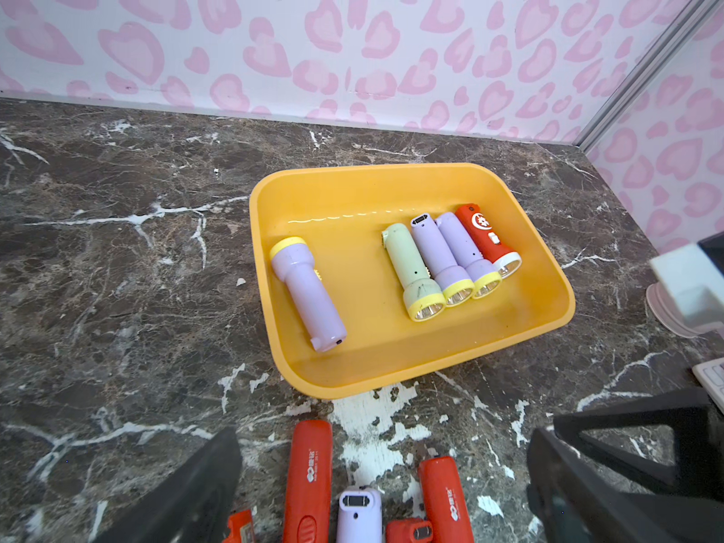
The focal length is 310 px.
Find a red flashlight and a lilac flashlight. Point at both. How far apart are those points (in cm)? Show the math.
Red flashlight: at (496, 251), depth ≈ 41.4 cm
Lilac flashlight: at (293, 263), depth ≈ 33.2 cm
Gap in the image plane ≈ 25.1 cm
Depth gap = 41.4 - 33.2 = 8.2 cm
Total distance = sqrt(gap in the image plane^2 + depth gap^2) = sqrt(25.1^2 + 8.2^2) = 26.4 cm
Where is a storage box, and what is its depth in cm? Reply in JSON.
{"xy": [335, 206], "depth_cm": 41.2}
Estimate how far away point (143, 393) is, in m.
0.28
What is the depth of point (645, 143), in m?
0.64
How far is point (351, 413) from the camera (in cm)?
30.8
